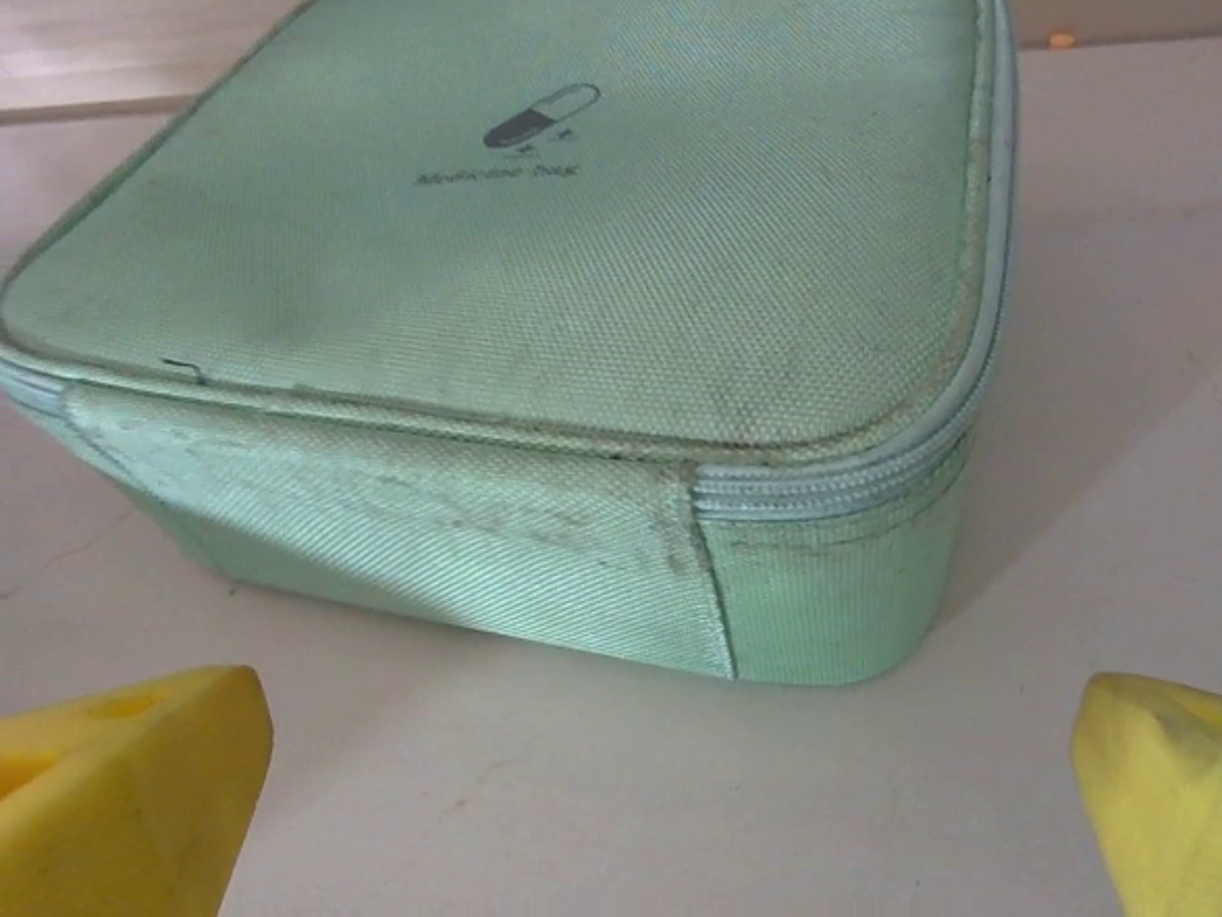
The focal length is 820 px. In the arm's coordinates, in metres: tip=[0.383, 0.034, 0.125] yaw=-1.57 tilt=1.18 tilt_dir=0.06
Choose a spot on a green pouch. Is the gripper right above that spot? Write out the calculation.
Green pouch: pixel (564, 317)
Going straight down, the gripper lands at: (740, 903)
Error right in the picture ≈ -0.026 m
Error up in the picture ≈ 0.094 m
Picture right, in the arm's axes = (cos(yaw), sin(yaw)) = (cos(-1.57), sin(-1.57)) = (0.001, -1.000)
Picture up, in the arm's axes = (-sin(yaw), cos(yaw)) = (1.000, 0.001)
Move = error right * picture right + error up * picture up = -0.026 * (0.001, -1.000) + 0.094 * (1.000, 0.001) = (0.094, 0.026) m
Target = tip + move = (0.383, 0.034) + (0.094, 0.026) = (0.477, 0.060) m
Distance to move = sqrt(0.094^2 + 0.026^2) = 0.098 m
Lined up (within 0.02 m)? 0.098 >= 0.02, so no
